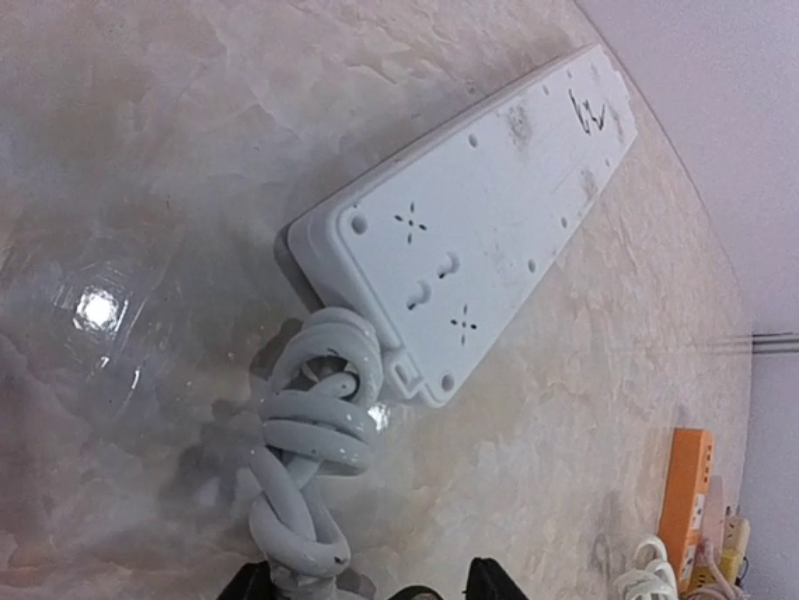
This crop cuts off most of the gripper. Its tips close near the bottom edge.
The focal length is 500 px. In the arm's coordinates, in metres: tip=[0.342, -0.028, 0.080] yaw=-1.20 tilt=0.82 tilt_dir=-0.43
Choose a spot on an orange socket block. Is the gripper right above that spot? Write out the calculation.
Orange socket block: pixel (693, 445)
Going straight down, the gripper lands at: (233, 510)
Error right in the image ≈ 0.424 m
Error up in the image ≈ -0.034 m, ignoring height (the point only appears above the landing spot because of the viewpoint)
Image right, in the arm's axes = (cos(yaw), sin(yaw)) = (cos(-1.20), sin(-1.20)) = (0.362, -0.932)
Image up, in the arm's axes = (-sin(yaw), cos(yaw)) = (0.932, 0.362)
Move = error right · image right + error up · image up = 0.424 · (0.362, -0.932) + (-0.034) · (0.932, 0.362) = (0.122, -0.407) m
Target = tip + move = (0.342, -0.028) + (0.122, -0.407) = (0.464, -0.435) m
Distance to move = √(0.122² + (-0.407)²) = 0.425 m
Lined up (within 0.02 m)? 0.425 ≥ 0.02, so no
